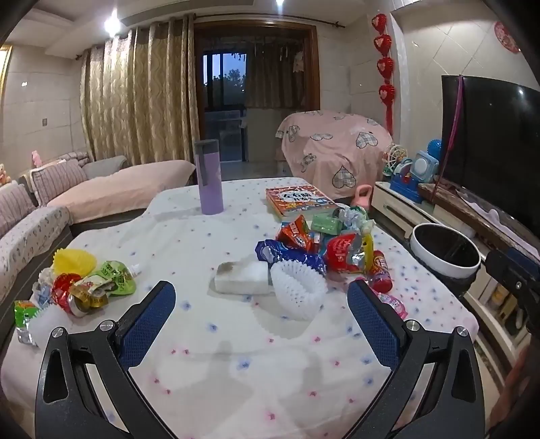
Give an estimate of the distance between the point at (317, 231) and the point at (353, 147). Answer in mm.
about 1445 mm

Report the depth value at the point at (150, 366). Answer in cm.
about 18 cm

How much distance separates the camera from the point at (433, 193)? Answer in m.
about 0.87 m

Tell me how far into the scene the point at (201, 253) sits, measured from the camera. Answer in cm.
about 39 cm

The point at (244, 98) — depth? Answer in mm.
about 3243 mm

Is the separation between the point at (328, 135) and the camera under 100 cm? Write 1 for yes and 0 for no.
0

